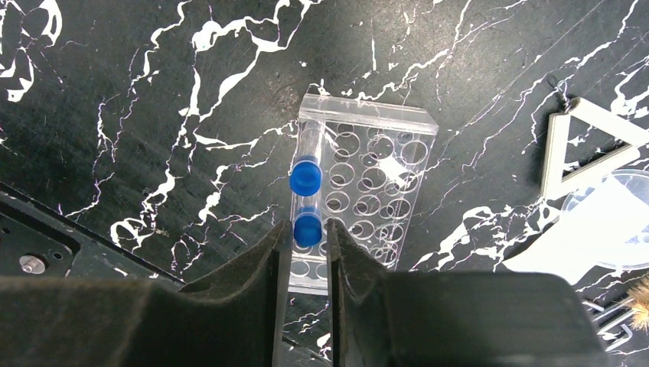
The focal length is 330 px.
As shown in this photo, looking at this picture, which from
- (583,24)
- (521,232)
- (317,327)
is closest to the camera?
(583,24)

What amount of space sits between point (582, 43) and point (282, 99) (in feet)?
0.57

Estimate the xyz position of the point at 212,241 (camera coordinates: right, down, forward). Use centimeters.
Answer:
(-8.9, 4.3, 26.2)

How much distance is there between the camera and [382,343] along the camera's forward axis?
42 mm

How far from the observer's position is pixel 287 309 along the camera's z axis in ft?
0.97

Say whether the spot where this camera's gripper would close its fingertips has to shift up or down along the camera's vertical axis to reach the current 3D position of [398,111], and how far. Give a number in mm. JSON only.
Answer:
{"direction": "up", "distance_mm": 64}

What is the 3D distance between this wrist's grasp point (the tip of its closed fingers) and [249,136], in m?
0.10

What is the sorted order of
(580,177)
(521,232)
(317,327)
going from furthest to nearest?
(317,327), (521,232), (580,177)

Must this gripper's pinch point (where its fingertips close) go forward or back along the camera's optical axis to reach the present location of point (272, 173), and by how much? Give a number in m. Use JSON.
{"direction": "forward", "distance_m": 0.082}

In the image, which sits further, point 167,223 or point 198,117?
point 167,223

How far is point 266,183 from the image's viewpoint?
0.773 ft

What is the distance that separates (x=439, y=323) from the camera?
0.101 ft

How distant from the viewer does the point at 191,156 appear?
227 millimetres

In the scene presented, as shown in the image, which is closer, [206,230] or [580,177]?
[580,177]

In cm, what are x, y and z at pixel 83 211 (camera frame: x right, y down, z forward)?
(-18.6, 1.9, 25.3)

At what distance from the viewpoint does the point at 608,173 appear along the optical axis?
220 mm

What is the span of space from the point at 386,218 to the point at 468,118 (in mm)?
88

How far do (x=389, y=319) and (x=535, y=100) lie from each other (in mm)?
216

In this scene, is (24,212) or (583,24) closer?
(583,24)

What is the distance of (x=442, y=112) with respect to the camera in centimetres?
20.7

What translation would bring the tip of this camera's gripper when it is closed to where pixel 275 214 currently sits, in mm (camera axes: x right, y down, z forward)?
(-29, 3, 99)

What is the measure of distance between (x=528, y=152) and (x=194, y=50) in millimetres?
220

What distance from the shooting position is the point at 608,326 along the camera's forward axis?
0.29 metres

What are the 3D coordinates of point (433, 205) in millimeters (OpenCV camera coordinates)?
(78, 13, 240)

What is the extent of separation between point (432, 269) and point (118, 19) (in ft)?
0.90

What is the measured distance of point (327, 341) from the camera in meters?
0.32

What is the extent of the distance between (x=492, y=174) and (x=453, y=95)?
65mm
